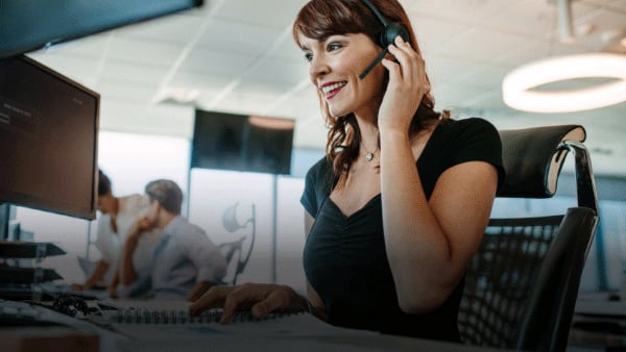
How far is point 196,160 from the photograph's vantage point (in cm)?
286

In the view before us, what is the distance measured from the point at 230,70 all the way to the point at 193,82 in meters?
0.43

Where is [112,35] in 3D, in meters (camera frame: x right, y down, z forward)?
(-1.32, -0.92, 3.57)

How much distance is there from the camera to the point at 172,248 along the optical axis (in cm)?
161

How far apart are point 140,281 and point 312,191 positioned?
96 centimetres

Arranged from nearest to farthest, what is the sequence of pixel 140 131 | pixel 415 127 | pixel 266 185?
pixel 415 127, pixel 266 185, pixel 140 131

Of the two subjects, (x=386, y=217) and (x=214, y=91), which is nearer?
(x=386, y=217)

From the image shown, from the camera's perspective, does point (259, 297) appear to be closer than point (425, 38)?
Yes

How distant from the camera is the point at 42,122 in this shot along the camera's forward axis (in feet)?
2.97

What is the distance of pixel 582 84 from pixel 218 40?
2.90 meters

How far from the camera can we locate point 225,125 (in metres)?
2.99

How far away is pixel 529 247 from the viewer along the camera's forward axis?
833mm

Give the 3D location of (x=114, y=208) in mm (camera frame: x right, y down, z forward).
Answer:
(-677, 112, 1859)

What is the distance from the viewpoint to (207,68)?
4.18 meters

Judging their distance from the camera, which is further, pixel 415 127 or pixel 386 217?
pixel 415 127

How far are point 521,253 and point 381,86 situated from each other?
338 millimetres

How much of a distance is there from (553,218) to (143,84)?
4174 mm

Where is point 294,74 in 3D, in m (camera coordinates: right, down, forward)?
(-0.14, -0.80, 4.27)

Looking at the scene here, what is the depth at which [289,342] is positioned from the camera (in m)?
0.35

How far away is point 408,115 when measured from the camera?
68cm

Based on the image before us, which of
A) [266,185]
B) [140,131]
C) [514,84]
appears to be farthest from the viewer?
[140,131]

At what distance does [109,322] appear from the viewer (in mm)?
429

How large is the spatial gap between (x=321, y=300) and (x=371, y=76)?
1.14ft
